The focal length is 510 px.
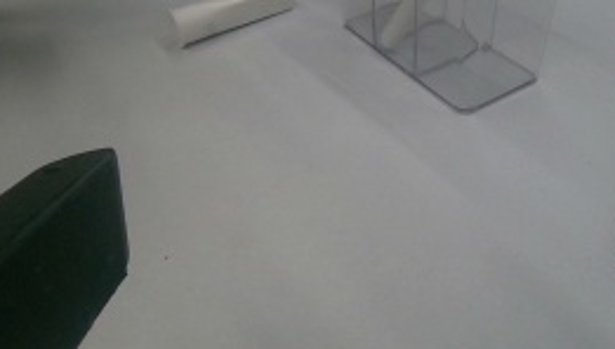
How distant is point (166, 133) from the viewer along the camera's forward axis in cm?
28.5

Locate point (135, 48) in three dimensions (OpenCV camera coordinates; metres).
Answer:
(-0.120, -0.088, 0.353)

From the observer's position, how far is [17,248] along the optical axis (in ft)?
0.203

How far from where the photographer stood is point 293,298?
0.674ft

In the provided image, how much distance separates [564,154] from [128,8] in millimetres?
331

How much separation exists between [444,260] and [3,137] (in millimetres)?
251

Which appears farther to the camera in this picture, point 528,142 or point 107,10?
point 107,10

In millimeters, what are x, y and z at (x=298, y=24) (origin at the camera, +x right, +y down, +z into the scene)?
(-7, -106, 356)

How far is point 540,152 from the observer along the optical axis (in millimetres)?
248

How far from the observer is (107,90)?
31.8cm

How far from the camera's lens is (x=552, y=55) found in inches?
11.96

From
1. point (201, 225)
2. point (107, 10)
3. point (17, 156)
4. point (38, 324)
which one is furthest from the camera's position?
point (107, 10)

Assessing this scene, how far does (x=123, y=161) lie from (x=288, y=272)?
0.116 metres

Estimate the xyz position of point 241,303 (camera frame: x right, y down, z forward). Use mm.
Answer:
(-26, 50, 206)

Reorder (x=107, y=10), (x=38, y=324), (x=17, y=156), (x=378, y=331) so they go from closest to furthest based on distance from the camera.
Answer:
(x=38, y=324) → (x=378, y=331) → (x=17, y=156) → (x=107, y=10)

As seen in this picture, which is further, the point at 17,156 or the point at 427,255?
the point at 17,156

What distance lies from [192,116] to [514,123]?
0.580 ft

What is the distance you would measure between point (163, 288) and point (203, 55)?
177mm

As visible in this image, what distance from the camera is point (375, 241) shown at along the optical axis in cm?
22.0

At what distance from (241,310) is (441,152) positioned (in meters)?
0.123

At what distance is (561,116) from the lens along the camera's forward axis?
26.5 centimetres

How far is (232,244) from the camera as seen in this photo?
22.7 centimetres

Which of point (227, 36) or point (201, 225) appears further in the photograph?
point (227, 36)
